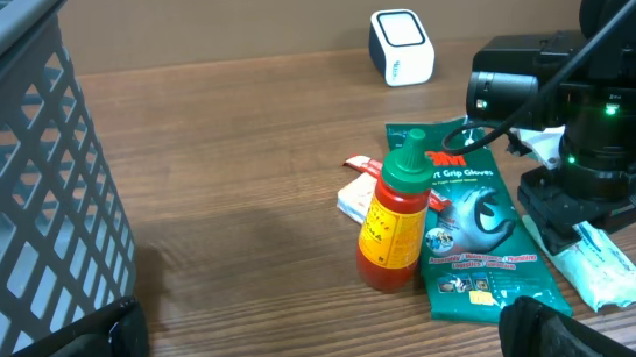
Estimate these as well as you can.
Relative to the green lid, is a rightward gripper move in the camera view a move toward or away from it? toward
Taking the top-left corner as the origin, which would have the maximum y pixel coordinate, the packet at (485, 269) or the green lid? the packet
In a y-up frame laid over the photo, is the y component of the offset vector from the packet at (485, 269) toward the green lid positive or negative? positive
